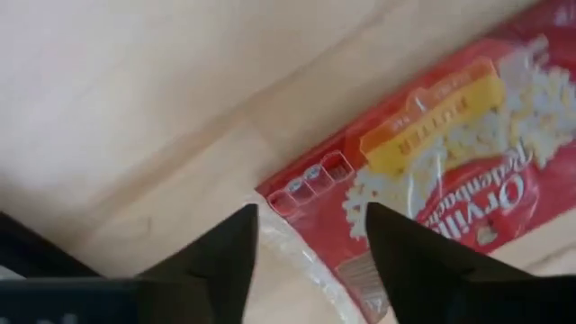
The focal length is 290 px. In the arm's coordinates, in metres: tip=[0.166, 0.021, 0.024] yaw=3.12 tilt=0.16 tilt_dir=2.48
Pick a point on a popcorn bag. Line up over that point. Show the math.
Popcorn bag: at (456, 153)
Going straight down, the gripper lands at: (304, 179)
Offset right in the picture ≈ 0.068 m
Offset up in the picture ≈ 0.012 m
Picture right, in the arm's axes = (cos(yaw), sin(yaw)) = (cos(3.12), sin(3.12)) = (-1.000, 0.022)
Picture up, in the arm's axes = (-sin(yaw), cos(yaw)) = (-0.022, -1.000)
Move = offset right × picture right + offset up × picture up = 0.068 × (-1.000, 0.022) + 0.012 × (-0.022, -1.000) = (-0.068, -0.011) m
Goal = tip + move = (0.166, 0.021) + (-0.068, -0.011) = (0.098, 0.010) m
Distance to move = √((-0.068)² + (-0.011)²) = 0.069 m
Lined up before the move (within 0.02 m)? 0.069 ≥ 0.02, so no
